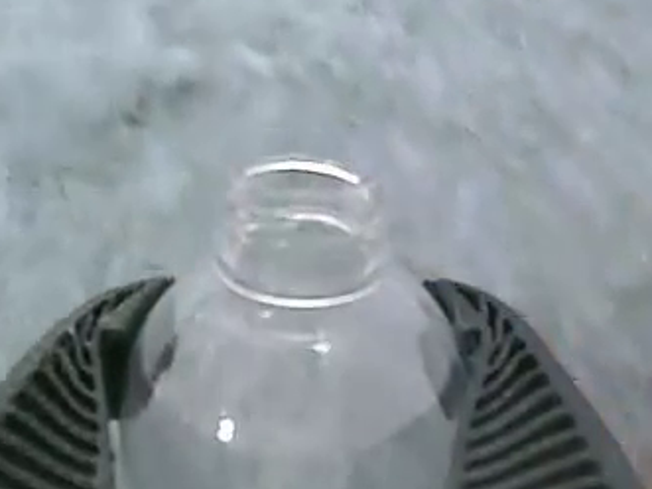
Operator: Could you estimate how far pixel column 367, row 66 is from the camera?
[A] 25 cm [B] 13 cm
Robot: [A]
Operator: Pixel column 643, row 393 from pixel column 367, row 66, distance?
[A] 1 cm [B] 6 cm [C] 3 cm [D] 12 cm
Robot: [D]
Operator: Tell me the distance from the viewpoint to pixel column 597, row 225.
[A] 12 cm [B] 3 cm [C] 25 cm [D] 6 cm
Robot: [C]
